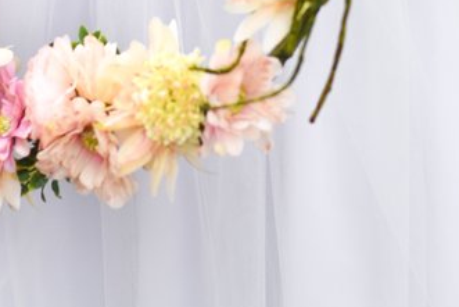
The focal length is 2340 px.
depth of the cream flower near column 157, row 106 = 99.0 centimeters
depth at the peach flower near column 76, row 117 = 102.4 centimeters
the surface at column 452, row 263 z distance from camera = 108.5 centimeters
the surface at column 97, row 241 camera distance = 112.8 centimeters
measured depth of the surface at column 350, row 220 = 109.0 centimeters
